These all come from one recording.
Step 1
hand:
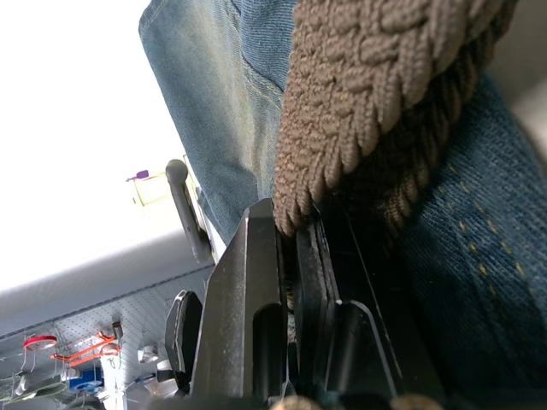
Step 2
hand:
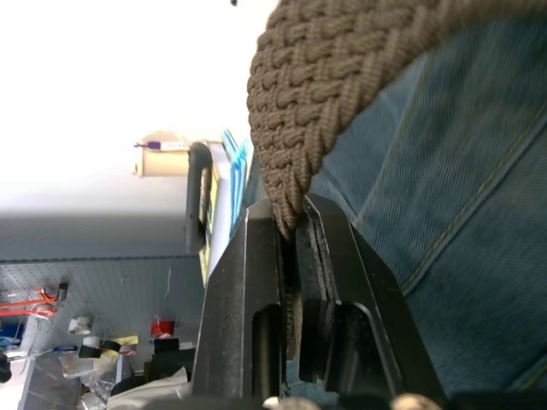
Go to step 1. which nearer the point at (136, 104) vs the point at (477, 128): The point at (477, 128)
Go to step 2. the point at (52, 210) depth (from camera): 94.1 centimetres
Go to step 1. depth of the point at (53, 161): 74.3 centimetres
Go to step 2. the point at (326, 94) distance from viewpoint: 6.4 centimetres
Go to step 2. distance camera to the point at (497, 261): 11.6 centimetres
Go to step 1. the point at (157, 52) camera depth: 29.8 centimetres
